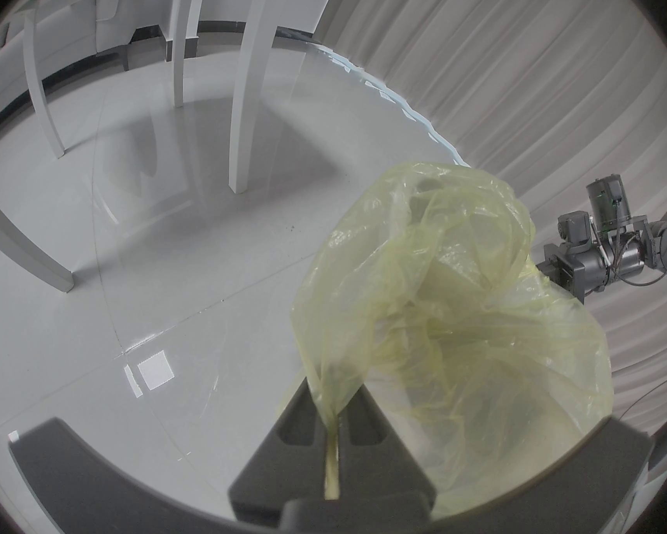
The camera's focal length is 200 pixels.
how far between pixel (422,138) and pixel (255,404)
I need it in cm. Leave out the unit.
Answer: 123.2
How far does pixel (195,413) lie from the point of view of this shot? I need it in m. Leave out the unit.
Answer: 0.186
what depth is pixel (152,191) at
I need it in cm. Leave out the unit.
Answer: 26.2
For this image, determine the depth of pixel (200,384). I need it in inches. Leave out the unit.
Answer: 8.0
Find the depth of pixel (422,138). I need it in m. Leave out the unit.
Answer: 0.897
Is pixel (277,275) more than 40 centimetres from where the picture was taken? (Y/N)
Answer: N
